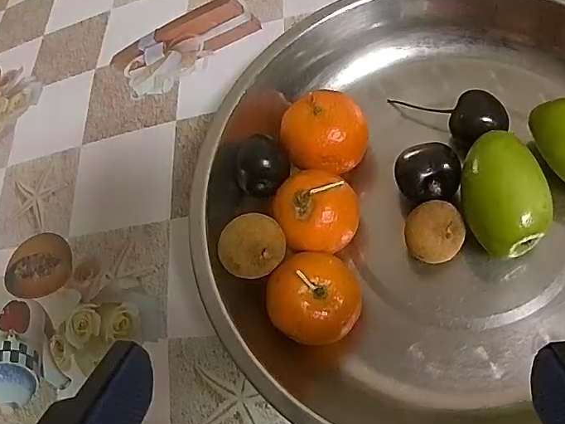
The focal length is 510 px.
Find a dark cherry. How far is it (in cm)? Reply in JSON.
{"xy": [430, 167], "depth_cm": 21.3}
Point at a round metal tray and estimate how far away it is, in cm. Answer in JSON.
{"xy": [425, 392], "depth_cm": 19.5}
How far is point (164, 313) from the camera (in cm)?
22.9
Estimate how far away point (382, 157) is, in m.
0.245
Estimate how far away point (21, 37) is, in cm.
35.2
